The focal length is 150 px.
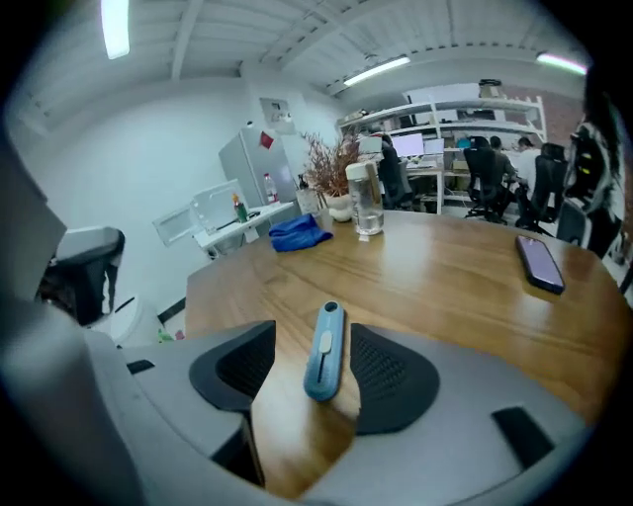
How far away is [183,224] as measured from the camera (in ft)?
3.371

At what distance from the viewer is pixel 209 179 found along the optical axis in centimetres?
142.6

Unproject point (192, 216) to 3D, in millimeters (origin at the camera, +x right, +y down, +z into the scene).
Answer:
(-1043, -297, 1060)

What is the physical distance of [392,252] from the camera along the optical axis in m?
0.267

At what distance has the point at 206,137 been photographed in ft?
4.157

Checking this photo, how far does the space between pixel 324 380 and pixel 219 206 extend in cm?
103.1

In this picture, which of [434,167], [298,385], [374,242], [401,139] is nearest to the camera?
[298,385]

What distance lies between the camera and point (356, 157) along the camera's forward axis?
0.353 m

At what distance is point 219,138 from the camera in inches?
53.89

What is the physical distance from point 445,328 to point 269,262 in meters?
0.347

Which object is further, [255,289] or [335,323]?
[255,289]

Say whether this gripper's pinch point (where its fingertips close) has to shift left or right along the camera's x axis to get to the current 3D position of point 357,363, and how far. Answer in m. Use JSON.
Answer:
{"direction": "right", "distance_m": 0.035}

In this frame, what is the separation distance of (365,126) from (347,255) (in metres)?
3.834

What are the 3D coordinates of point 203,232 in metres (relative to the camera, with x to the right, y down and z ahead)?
(-0.865, -0.147, 1.010)

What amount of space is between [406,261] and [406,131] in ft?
10.910

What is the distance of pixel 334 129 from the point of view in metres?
2.681

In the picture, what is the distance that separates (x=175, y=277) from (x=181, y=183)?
107.9cm

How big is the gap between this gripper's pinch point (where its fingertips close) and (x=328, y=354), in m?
0.054

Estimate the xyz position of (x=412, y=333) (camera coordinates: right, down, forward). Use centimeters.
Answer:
(10.5, 8.7, 13.1)

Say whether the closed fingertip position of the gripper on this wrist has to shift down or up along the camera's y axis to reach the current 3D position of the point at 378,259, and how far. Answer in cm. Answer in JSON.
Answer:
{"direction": "up", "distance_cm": 3.9}

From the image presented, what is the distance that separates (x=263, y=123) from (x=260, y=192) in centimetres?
114.6

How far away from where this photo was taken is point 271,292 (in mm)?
253

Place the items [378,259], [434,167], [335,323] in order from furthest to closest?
1. [434,167]
2. [378,259]
3. [335,323]

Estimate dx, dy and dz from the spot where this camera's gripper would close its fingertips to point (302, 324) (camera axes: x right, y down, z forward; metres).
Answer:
(-0.008, 0.041, 0.074)

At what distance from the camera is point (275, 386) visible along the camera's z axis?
0.117 meters

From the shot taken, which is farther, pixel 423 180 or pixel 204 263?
pixel 423 180

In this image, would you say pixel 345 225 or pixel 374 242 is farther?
pixel 345 225
